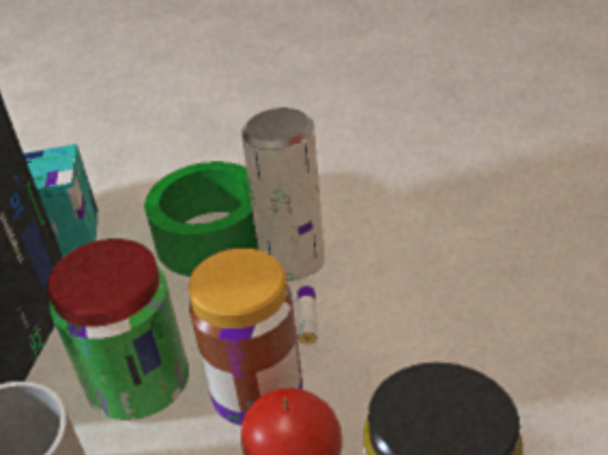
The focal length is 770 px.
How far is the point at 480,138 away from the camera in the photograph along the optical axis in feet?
2.517

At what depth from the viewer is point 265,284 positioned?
466 mm

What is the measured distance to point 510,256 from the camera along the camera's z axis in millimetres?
635

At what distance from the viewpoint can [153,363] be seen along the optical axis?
0.502 m

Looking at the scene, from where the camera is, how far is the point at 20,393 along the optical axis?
1.499ft

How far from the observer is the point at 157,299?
0.491 meters

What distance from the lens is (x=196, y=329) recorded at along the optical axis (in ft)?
1.553

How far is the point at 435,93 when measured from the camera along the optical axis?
83.9 centimetres
